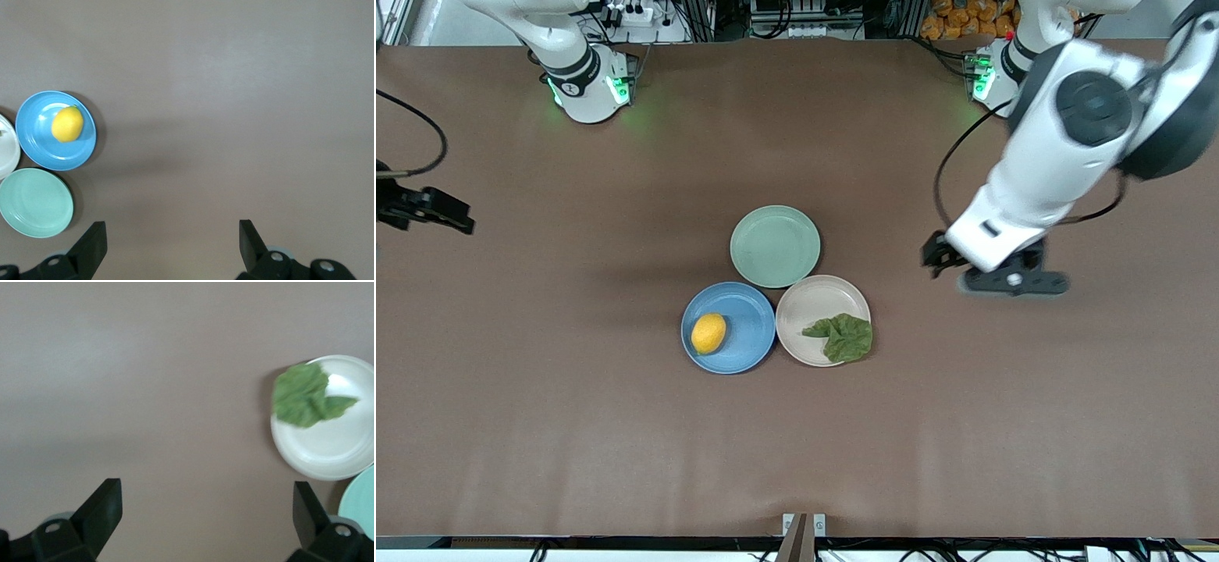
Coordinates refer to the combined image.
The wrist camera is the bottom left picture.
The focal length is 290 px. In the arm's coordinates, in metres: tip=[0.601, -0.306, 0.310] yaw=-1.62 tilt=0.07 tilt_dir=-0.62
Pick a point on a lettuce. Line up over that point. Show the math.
Lettuce: at (303, 395)
Where the gripper would land: (213, 416)
Error right in the image ≈ 0.143 m
Error up in the image ≈ 0.033 m
Image right, in the arm's axes = (cos(yaw), sin(yaw)) = (cos(-1.62), sin(-1.62)) = (-0.049, -0.999)
Image up, in the arm's axes = (-sin(yaw), cos(yaw)) = (0.999, -0.049)
Move = error right × image right + error up × image up = 0.143 × (-0.049, -0.999) + 0.033 × (0.999, -0.049) = (0.026, -0.144) m
New position = tip + move = (0.601, -0.306) + (0.026, -0.144) = (0.627, -0.450) m
Length of the move = √(0.026² + (-0.144)²) = 0.146 m
Lined up before the move (within 0.02 m)? 0.146 ≥ 0.02, so no
